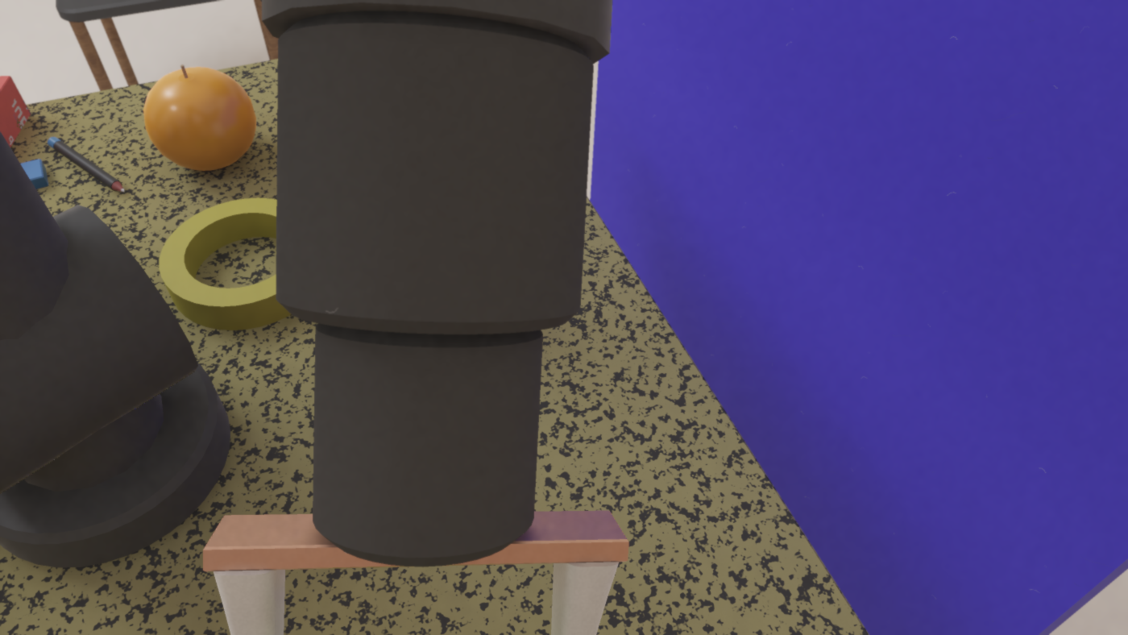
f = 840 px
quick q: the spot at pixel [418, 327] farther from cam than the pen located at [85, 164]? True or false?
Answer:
False
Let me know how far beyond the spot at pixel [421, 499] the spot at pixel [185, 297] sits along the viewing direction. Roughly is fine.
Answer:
Approximately 37 centimeters
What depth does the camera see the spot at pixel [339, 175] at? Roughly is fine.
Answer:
Approximately 17 centimeters
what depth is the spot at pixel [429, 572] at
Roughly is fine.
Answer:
Approximately 45 centimeters
